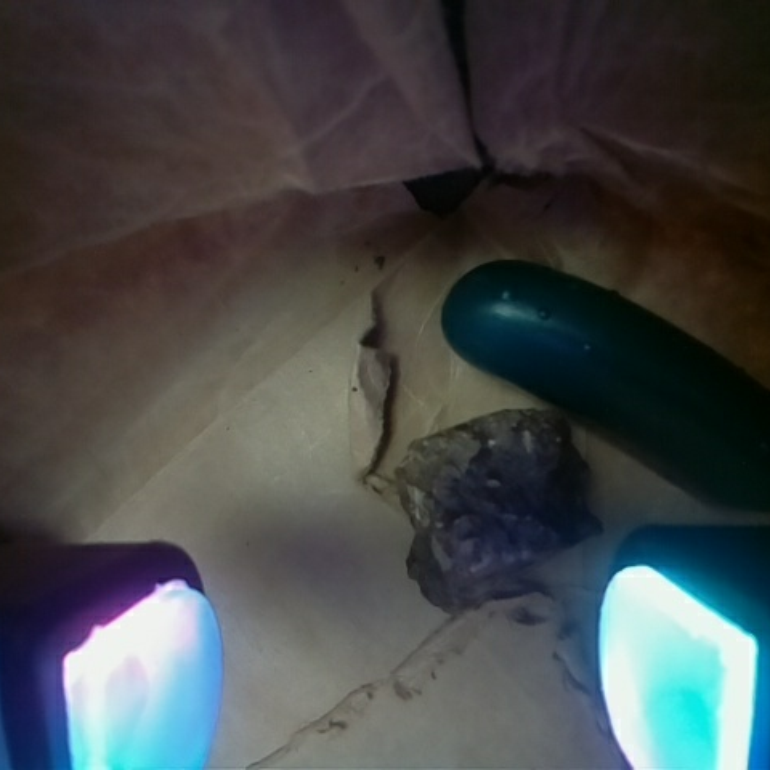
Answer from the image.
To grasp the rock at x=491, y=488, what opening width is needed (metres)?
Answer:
0.032 m
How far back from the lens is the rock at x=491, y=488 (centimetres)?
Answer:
8.5 cm
